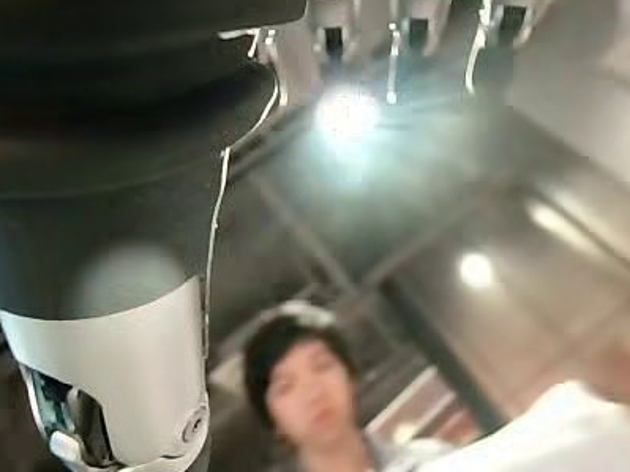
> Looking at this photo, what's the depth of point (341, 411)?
about 88.9 centimeters
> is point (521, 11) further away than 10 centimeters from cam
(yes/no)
yes
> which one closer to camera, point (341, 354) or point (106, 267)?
point (106, 267)
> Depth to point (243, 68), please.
about 8.1 centimeters
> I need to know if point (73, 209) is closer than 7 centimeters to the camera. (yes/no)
no
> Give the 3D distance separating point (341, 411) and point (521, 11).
about 82.8 centimeters
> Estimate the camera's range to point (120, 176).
about 8.0 centimeters
